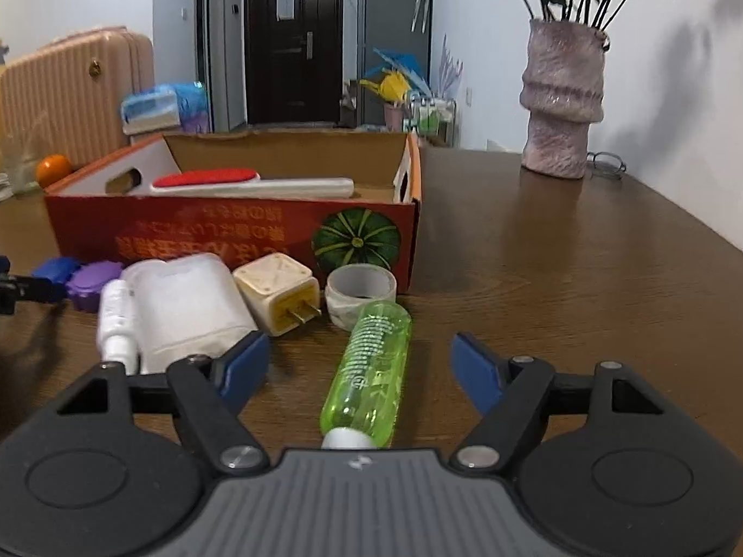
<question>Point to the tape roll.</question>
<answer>(361, 286)</answer>
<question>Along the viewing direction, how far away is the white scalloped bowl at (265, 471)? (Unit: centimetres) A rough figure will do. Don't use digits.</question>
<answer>no white scalloped bowl in view</answer>
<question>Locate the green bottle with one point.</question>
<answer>(372, 368)</answer>
